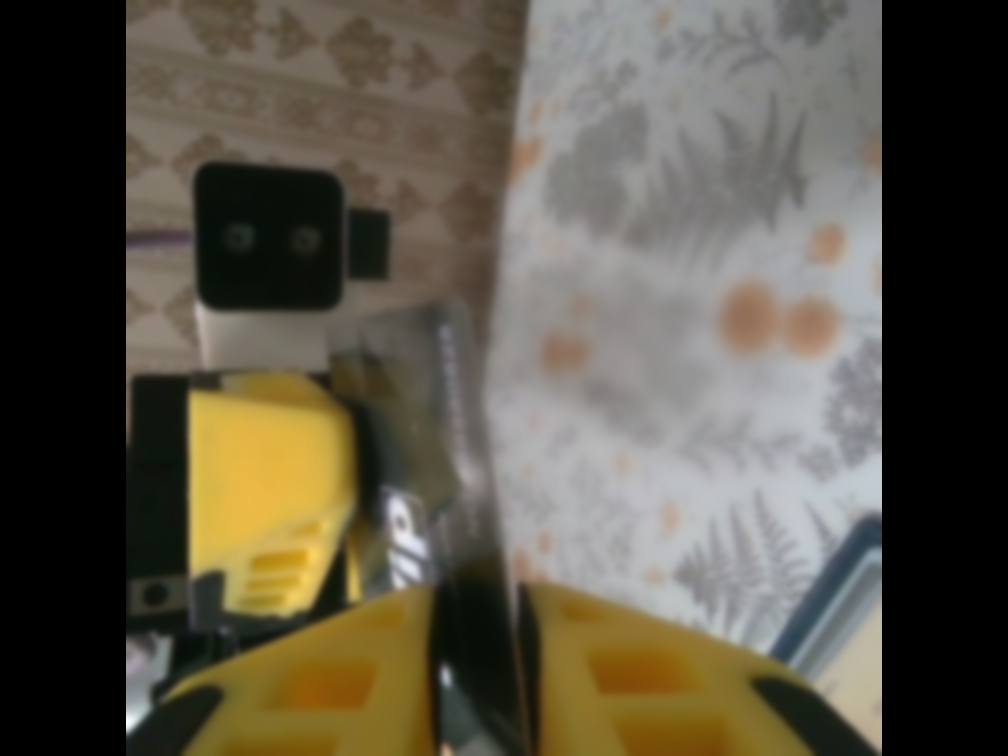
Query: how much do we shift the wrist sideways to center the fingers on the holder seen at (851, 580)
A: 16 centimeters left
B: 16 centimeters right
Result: B
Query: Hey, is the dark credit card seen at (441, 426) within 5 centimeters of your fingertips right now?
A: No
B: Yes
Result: B
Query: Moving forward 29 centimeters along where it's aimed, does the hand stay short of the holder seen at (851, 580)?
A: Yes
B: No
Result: B
